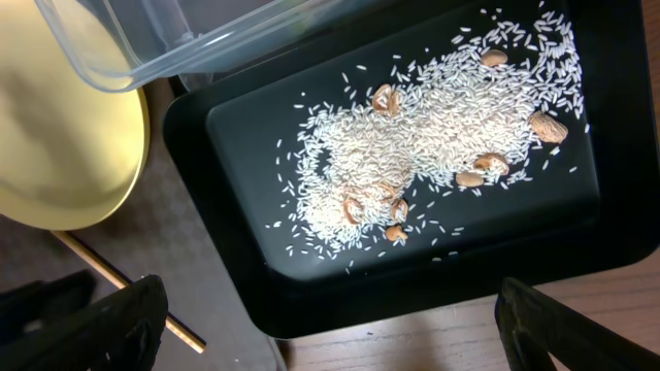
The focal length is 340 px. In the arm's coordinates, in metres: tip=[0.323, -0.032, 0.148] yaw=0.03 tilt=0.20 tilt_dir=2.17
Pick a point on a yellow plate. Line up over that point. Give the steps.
Yellow plate: at (74, 128)
Going straight down, the gripper lands at: (352, 178)
Gap right in the image ≈ -0.219 m
Gap up in the image ≈ 0.034 m
Image right, in the arm's axes = (cos(yaw), sin(yaw)) = (cos(0.03), sin(0.03)) = (1.000, 0.030)
Image up, in the arm's axes = (-sin(yaw), cos(yaw)) = (-0.030, 1.000)
Move = gap right * image right + gap up * image up = -0.219 * (1.000, 0.030) + 0.034 * (-0.030, 1.000) = (-0.220, 0.027) m
Target = tip + move = (0.323, -0.032) + (-0.220, 0.027) = (0.103, -0.005) m
Distance to move = sqrt((-0.220)^2 + 0.027^2) = 0.222 m
Lined up already (within 0.02 m)? 0.222 >= 0.02, so no
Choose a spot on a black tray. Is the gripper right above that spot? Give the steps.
Black tray: at (560, 228)
Going straight down, the gripper lands at: (352, 178)
Gap right in the image ≈ 0.150 m
Gap up in the image ≈ -0.034 m
Image right, in the arm's axes = (cos(yaw), sin(yaw)) = (cos(0.03), sin(0.03)) = (1.000, 0.030)
Image up, in the arm's axes = (-sin(yaw), cos(yaw)) = (-0.030, 1.000)
Move = gap right * image right + gap up * image up = 0.150 * (1.000, 0.030) + (-0.034) * (-0.030, 1.000) = (0.151, -0.030) m
Target = tip + move = (0.323, -0.032) + (0.151, -0.030) = (0.474, -0.062) m
Distance to move = sqrt(0.151^2 + (-0.030)^2) = 0.154 m
Lined up (within 0.02 m)? 0.154 >= 0.02, so no
